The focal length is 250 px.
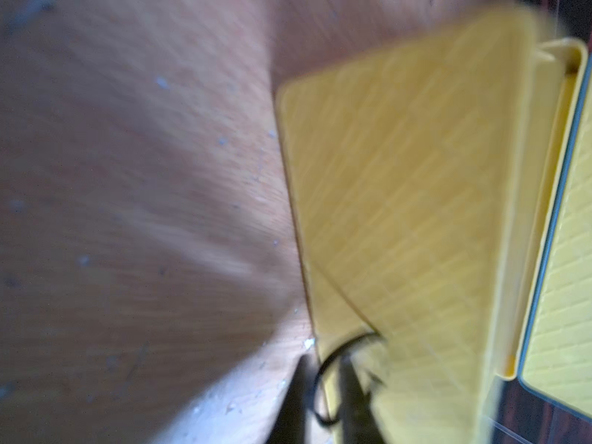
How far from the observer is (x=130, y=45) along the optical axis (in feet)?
0.200

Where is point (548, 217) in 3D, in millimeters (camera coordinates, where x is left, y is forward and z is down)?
(-137, 123, -2)

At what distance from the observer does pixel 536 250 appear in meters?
0.131

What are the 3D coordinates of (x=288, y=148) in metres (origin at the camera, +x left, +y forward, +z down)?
(0.002, 0.091, -0.025)

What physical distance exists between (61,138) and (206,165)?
30 millimetres

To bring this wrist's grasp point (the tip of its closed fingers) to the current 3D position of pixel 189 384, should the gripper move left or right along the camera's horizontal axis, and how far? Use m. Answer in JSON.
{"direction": "left", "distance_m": 0.043}

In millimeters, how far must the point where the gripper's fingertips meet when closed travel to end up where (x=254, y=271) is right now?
41

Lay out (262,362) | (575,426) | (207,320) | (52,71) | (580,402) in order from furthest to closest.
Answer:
(575,426) → (580,402) → (262,362) → (207,320) → (52,71)

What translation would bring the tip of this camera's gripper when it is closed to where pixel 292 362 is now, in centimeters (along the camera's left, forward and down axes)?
(1.0, 2.4, 1.2)

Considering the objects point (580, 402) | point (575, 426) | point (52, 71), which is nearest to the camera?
point (52, 71)

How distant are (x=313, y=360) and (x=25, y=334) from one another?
0.106 m

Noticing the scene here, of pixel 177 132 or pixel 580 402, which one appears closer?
pixel 177 132

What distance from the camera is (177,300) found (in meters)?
0.078

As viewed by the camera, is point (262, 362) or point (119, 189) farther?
point (262, 362)

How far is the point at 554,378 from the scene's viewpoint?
0.139 metres

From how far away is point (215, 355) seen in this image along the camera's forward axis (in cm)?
9.0

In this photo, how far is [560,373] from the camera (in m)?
0.136

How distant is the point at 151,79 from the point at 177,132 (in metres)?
0.012

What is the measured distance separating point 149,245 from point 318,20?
9.4cm

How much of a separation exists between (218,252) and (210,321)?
23 mm

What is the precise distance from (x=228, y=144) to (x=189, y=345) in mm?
61

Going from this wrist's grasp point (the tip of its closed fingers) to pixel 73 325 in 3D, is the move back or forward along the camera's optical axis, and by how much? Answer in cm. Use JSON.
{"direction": "back", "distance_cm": 3.2}

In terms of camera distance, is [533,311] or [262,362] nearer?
[262,362]

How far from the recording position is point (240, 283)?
0.300 feet

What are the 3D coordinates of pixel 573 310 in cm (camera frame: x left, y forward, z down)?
(-15.4, 12.4, 4.6)

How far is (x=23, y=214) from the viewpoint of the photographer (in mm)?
55

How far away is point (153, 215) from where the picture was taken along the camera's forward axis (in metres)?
0.070
